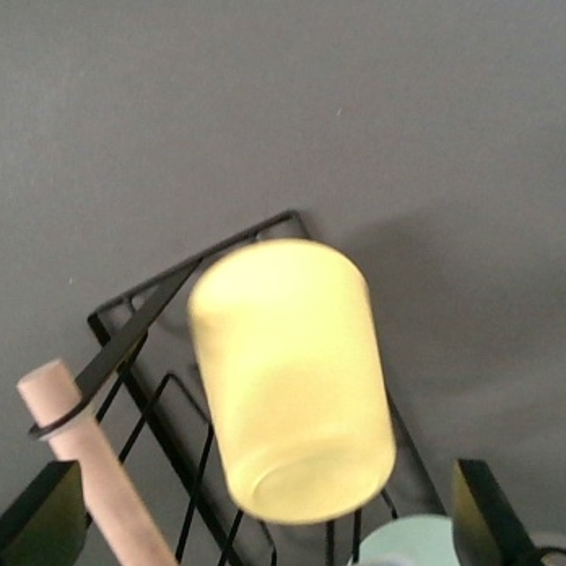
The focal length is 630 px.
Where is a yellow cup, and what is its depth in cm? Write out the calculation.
Pixel: (280, 314)
Edges: (267, 241), (316, 521)
Size in pixels = √((316 - 267)² + (521 - 241)²) = 284 px
True size ≈ 10.6 cm
Depth = focal length · true size / size in pixels = 630 · 10.6 / 284 = 23.5 cm
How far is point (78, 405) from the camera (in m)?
0.182
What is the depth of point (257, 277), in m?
0.241
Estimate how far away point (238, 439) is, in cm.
21.1
